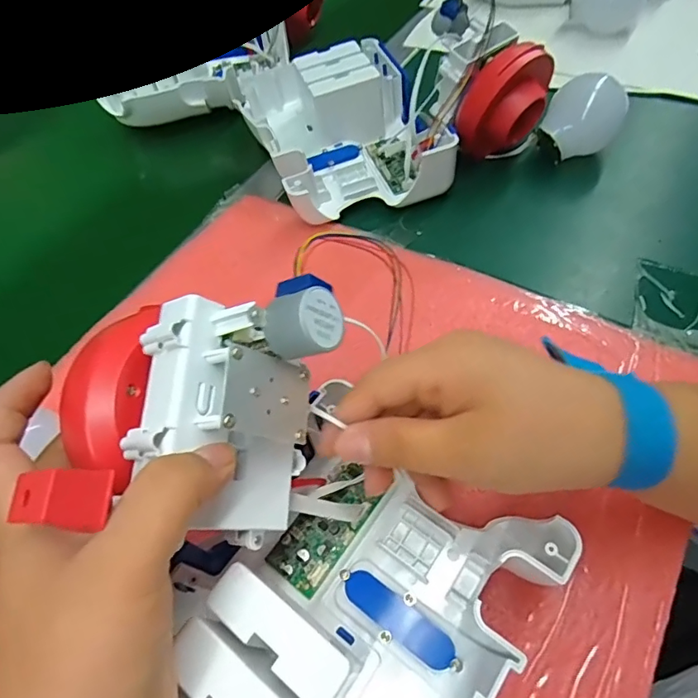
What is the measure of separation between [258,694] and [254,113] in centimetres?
44.8

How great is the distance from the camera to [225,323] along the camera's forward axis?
18.5cm

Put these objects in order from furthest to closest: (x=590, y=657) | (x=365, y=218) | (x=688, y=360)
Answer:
(x=365, y=218), (x=688, y=360), (x=590, y=657)

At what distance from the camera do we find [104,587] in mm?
135

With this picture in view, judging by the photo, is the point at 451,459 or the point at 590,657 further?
the point at 590,657

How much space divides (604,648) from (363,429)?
0.149 meters

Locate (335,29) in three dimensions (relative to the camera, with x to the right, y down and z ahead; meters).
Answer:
(-0.022, -0.512, 0.797)

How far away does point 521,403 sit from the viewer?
0.180 metres

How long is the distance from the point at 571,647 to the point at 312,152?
397 millimetres

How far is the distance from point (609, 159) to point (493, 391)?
0.360 meters

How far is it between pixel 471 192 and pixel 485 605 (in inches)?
12.49

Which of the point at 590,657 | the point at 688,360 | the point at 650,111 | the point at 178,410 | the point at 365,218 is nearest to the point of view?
the point at 178,410

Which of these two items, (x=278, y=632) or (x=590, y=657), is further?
(x=590, y=657)

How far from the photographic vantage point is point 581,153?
0.411 metres

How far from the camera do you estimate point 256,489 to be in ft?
0.623

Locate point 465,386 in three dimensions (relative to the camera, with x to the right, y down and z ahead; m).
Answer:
(0.043, 0.014, 0.186)

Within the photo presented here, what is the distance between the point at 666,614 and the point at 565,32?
1.915 ft

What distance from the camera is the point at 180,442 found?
16.5 cm

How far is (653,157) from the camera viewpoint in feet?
1.441

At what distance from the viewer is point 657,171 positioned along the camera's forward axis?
441mm

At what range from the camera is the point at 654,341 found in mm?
312

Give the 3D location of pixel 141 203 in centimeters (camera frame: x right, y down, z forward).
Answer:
(-23.0, -16.1, 55.3)
